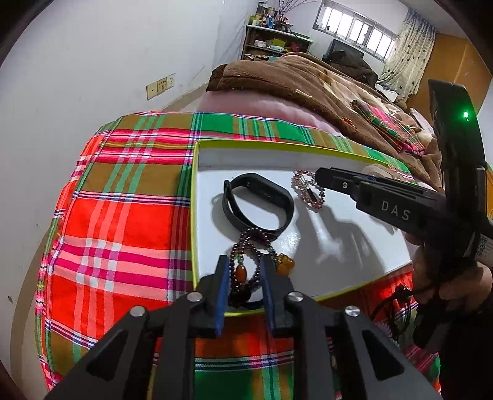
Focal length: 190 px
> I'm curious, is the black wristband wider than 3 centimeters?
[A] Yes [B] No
[A] Yes
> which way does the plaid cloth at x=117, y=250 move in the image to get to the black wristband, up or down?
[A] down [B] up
[B] up
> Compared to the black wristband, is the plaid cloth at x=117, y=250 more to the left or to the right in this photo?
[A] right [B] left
[B] left
